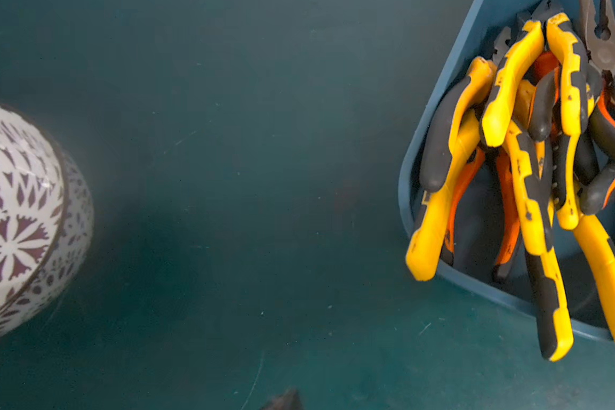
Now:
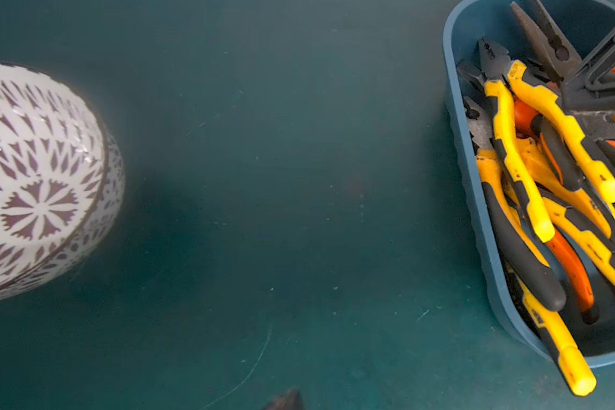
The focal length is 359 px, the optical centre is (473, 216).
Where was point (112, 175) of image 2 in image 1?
[75, 208]
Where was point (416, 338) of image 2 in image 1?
[419, 354]
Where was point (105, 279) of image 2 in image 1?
[84, 315]
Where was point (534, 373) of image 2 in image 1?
[547, 382]
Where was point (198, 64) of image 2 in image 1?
[170, 78]
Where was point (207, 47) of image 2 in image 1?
[179, 59]
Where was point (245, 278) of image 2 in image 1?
[232, 303]
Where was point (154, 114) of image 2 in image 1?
[126, 136]
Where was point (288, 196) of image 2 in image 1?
[273, 212]
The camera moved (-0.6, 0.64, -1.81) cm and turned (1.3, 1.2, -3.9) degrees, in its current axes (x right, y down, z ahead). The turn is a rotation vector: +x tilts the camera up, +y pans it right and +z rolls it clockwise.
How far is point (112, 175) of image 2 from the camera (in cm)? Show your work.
Match in image 1: (75, 208)
Lens distortion: small
Corrected for the turn = (75, 208) rotated by (-1.3, -1.2, 3.9) degrees = (60, 188)
Disparity in x = 60 - 112 = -52 px
Pixels from centre = 60 - 473 = -413 px
Depth = (focal length * move right - pixels from centre * move ahead) / disparity = (359 * (-0.6) - (-413) * (-1.81)) / (-52) = (-215.4 - 747.53) / (-52) = -962.93 / (-52) = 18.5 cm
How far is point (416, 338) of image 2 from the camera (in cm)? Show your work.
Match in image 1: (419, 354)
Lens distortion: small, but non-square pixels can throw off triangulation
Estimated depth ≈ 23.6 cm
